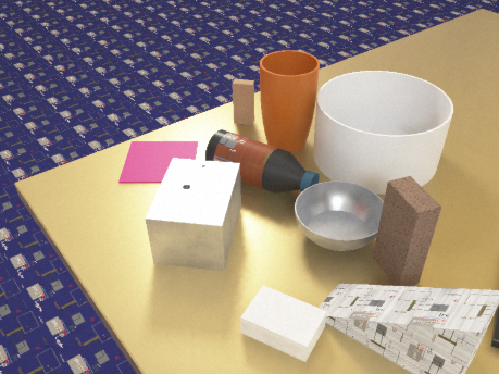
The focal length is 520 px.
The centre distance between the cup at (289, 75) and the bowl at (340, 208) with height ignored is 21.5 cm.
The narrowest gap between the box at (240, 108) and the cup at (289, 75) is 3.2 cm.
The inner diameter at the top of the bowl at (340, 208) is 10.8 cm.
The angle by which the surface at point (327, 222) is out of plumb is 90°.
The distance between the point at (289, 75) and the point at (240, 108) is 15.3 cm.
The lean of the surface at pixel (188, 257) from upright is 0°.
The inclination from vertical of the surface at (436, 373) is 0°.
